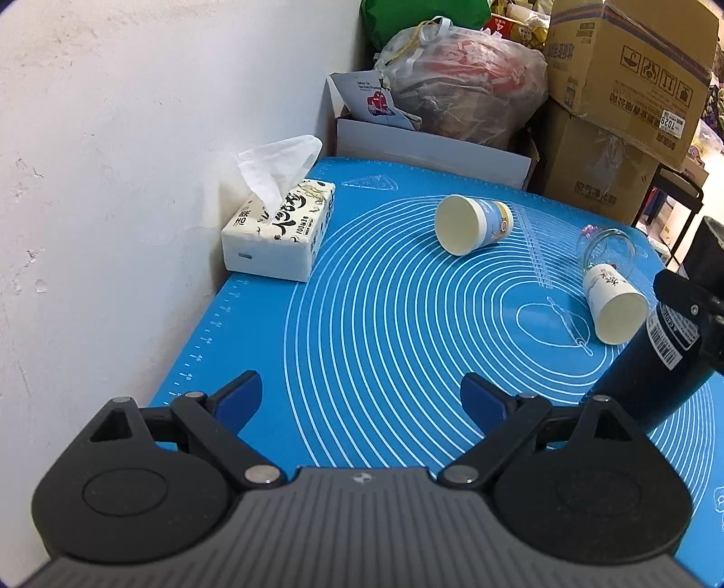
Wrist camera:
Question: i need the depth for the wall at column 113, row 158
I need it in millimeters. No need to be exact.
Answer: 154 mm, roughly.

Question: depth of the spot at column 383, row 291
I need it in millimeters. No need to be exact.
Answer: The camera is 322 mm from the spot at column 383, row 291.

Question: how far away is the mat at column 371, row 317 from the tissue box at column 281, row 231
I need it in millimeters. No need to be exact.
Answer: My estimate is 111 mm.

Question: I'd like the distance from the camera to the bag at column 462, row 86. I need it in millimeters. No need to be exact.
Answer: I'd estimate 506 mm.

Question: Report the depth value at the spot at column 180, row 235. I need it in millimeters. No need to be exact.
Answer: Estimated at 249 mm.

